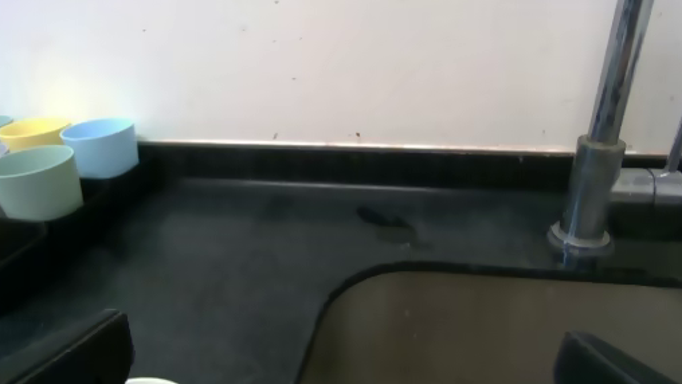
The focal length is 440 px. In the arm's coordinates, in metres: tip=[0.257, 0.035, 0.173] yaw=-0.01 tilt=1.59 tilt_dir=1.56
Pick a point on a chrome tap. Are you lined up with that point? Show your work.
Chrome tap: at (614, 104)
Going straight down, the gripper lands: below the picture
Error right in the picture ~ 0.210 m
Error up in the picture ~ 0.275 m
Picture right, in the arm's axes = (cos(yaw), sin(yaw)) = (cos(-0.01), sin(-0.01)) = (1.000, -0.010)
Picture up, in the arm's axes = (-sin(yaw), cos(yaw)) = (0.010, 1.000)
Move = error right * picture right + error up * picture up = 0.210 * (1.000, -0.010) + 0.275 * (0.010, 1.000) = (0.213, 0.273) m
Target = tip + move = (0.257, 0.035) + (0.213, 0.273) = (0.470, 0.308) m
Distance to move = sqrt(0.213**2 + 0.273**2) = 0.346 m
Lined up (within 0.02 m)? 0.346 >= 0.02, so no
